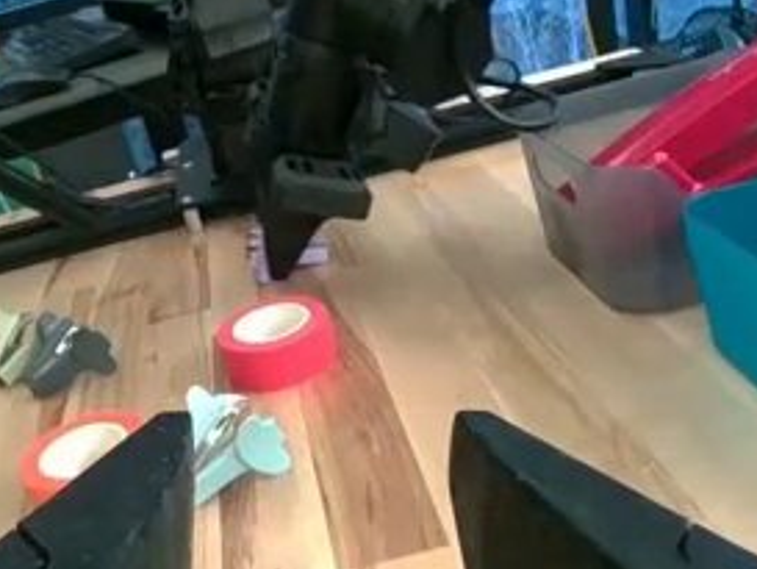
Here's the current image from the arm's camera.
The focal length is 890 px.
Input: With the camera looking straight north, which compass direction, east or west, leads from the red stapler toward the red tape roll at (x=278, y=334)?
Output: west
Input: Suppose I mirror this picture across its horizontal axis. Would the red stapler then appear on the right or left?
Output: right
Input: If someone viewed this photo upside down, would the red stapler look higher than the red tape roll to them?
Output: no
